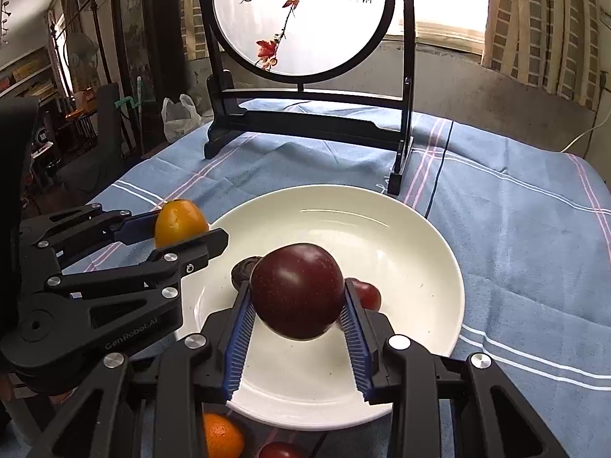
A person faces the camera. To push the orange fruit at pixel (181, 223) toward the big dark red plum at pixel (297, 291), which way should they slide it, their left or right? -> left
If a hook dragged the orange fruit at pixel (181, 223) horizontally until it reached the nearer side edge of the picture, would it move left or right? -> left
